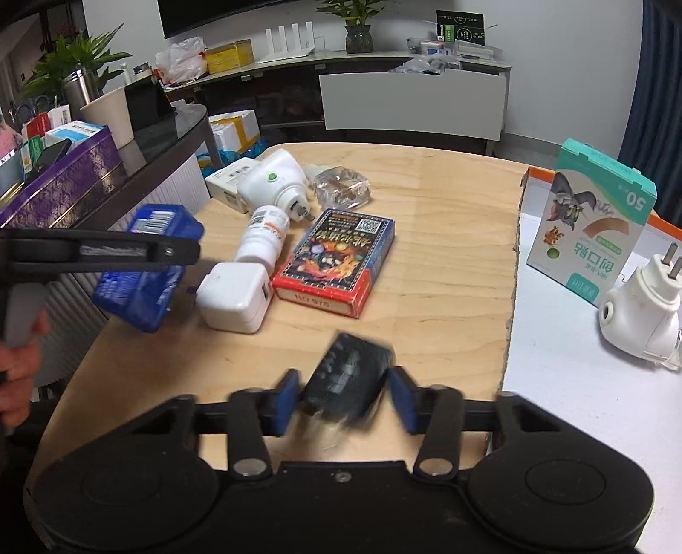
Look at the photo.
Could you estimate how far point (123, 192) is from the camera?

28.3 cm from the camera.

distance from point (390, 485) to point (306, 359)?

Somewhere around 13.7 cm.

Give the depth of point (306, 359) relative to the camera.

That's 18.6 cm.

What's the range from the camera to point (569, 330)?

Close to 17.2 cm.

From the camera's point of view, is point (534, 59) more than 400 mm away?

yes

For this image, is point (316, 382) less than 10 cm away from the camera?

no

